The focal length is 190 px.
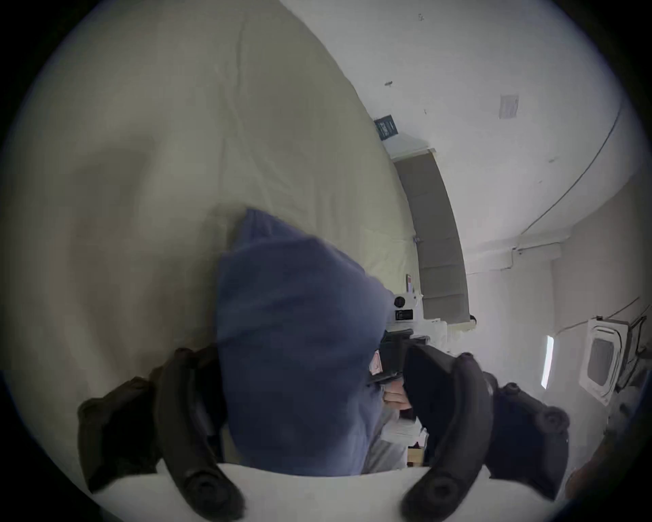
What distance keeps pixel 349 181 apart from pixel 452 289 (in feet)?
3.09

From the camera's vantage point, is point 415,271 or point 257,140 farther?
point 415,271

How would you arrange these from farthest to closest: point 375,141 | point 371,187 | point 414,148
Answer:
point 414,148
point 375,141
point 371,187

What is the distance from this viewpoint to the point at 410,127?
956 millimetres

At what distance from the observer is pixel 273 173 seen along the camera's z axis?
0.13 meters

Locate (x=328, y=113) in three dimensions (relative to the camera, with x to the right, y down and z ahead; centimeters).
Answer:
(0.4, -24.9, 26.1)

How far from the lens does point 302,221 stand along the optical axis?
0.16m

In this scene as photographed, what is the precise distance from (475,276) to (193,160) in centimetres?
531.2

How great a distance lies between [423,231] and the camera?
102.3 centimetres

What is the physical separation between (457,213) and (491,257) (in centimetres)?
288.6

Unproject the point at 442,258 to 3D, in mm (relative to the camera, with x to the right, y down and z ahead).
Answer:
(651, -19, 953)

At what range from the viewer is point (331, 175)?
0.734ft

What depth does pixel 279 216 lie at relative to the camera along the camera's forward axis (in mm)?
134

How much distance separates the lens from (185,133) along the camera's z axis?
6.9cm

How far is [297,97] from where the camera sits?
0.18 metres

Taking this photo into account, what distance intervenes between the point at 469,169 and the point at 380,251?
65.87 inches

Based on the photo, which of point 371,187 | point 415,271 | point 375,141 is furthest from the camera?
point 415,271

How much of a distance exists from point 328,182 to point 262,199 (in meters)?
0.12

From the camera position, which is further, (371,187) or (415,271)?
(415,271)

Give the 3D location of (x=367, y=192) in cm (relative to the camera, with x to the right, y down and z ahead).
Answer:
(8.3, -14.0, 36.6)

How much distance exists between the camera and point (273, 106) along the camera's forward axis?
13.6 cm

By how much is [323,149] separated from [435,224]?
101.3cm

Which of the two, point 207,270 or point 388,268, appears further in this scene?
point 388,268
